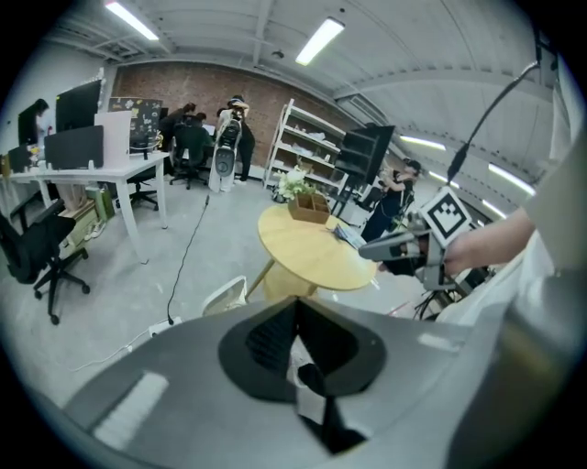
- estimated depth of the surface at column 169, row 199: 1558mm.
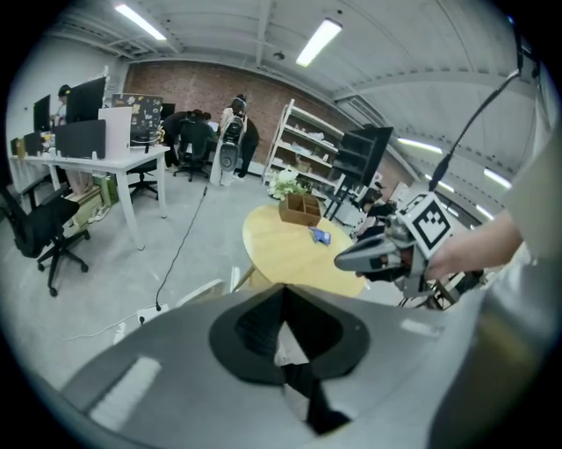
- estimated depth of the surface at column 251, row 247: 434mm.
